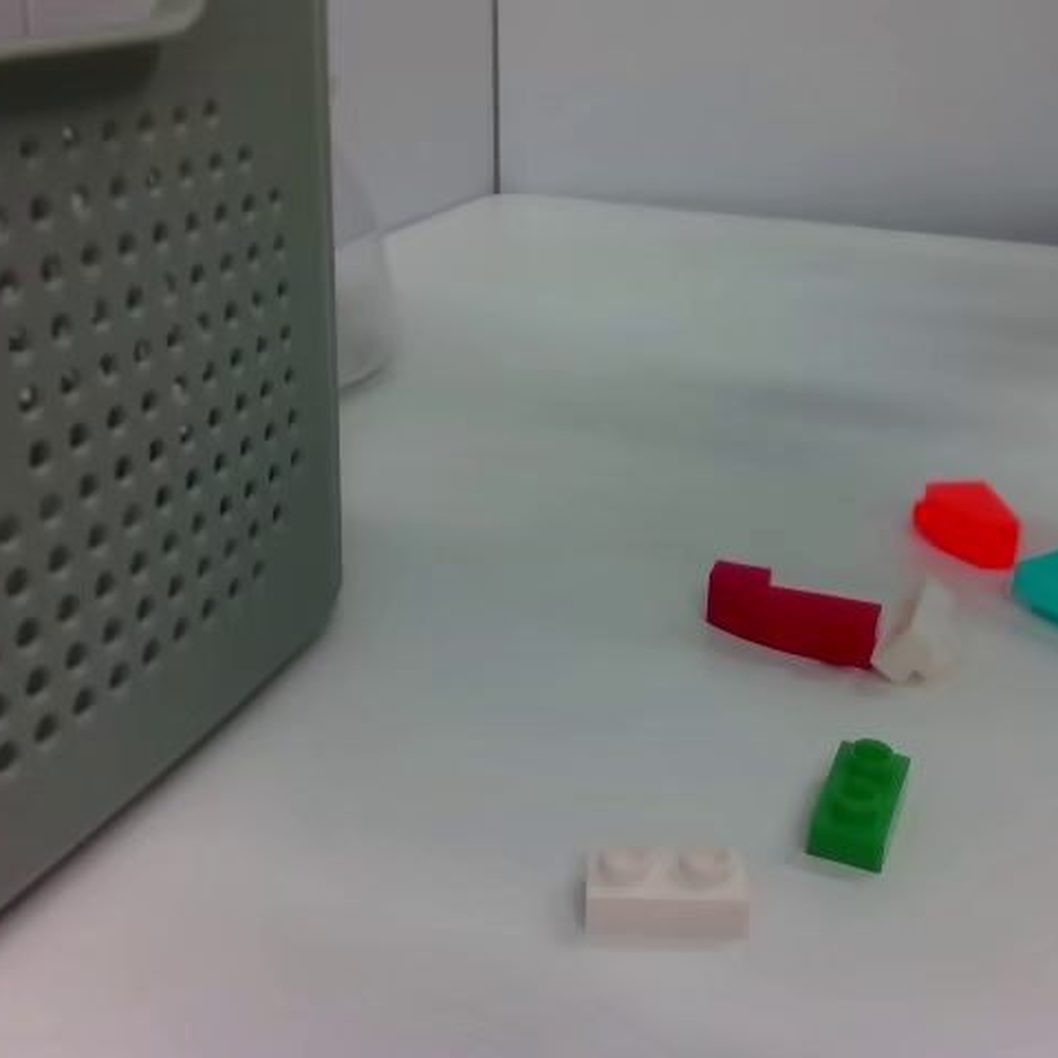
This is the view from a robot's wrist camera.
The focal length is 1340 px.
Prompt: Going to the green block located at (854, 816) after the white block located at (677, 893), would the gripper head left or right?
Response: Right

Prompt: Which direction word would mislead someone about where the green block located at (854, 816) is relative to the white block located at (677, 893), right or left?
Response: Left

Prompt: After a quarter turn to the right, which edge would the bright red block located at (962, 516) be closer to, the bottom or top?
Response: Bottom

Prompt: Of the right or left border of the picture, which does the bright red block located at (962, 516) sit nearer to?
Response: Right

